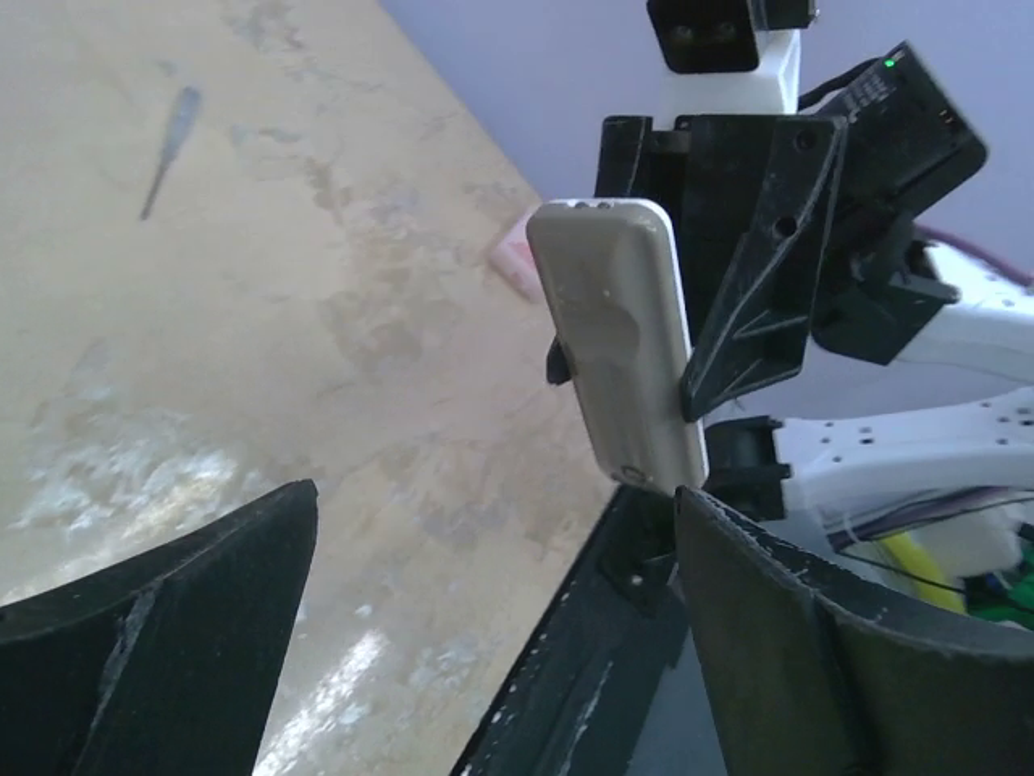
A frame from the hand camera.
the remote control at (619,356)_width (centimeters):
4.6
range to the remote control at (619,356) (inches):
8.8
